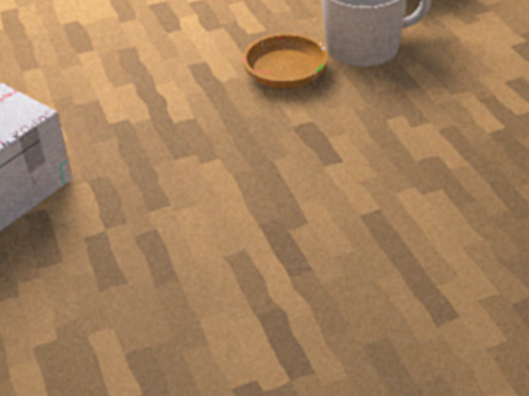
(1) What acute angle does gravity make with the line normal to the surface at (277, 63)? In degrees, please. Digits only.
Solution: 0
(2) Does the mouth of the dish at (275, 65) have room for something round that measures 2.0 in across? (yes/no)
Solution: Yes
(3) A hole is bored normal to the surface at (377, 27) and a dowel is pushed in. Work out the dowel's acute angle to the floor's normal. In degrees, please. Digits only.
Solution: 87
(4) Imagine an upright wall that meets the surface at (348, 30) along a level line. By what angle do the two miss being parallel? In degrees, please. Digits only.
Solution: 3
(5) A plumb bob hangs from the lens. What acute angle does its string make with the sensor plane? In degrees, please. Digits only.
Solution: 42
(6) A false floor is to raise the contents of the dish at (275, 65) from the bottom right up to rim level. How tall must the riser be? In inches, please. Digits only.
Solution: 0.5
